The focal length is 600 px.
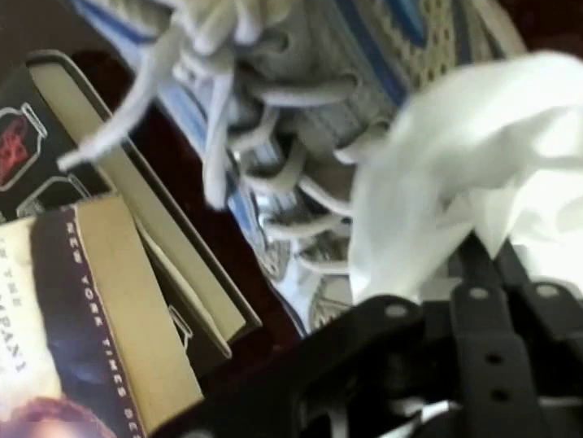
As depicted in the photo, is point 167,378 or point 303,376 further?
point 167,378

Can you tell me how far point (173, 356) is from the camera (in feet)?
0.792

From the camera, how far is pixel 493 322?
4.36 inches

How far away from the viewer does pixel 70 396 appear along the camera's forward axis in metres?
0.243

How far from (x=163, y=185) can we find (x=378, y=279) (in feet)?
0.426

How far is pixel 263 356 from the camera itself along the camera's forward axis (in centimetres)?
27.4

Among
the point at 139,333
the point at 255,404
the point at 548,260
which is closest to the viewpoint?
the point at 255,404

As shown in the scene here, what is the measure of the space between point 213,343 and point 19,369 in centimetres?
7.6

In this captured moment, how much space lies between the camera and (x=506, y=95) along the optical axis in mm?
142

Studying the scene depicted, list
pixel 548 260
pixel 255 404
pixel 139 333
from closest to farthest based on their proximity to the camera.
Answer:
pixel 255 404 < pixel 548 260 < pixel 139 333

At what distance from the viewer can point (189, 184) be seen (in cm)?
26.6

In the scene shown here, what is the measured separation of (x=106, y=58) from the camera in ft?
0.872

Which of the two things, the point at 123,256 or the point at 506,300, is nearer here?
the point at 506,300

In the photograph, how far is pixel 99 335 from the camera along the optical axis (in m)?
0.228

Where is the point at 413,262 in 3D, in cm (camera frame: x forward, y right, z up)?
(15.7, 3.3, -1.2)

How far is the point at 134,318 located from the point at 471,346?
160 mm

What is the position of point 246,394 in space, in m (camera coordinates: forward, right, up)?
(0.098, -0.007, -0.028)

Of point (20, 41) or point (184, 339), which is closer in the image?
point (184, 339)

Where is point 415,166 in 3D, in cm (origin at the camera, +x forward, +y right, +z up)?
(15.3, 3.3, 1.4)

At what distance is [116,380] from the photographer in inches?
9.00

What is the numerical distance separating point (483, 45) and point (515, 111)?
0.038 metres

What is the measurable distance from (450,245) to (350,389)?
0.198 feet

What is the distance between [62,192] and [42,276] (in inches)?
1.55
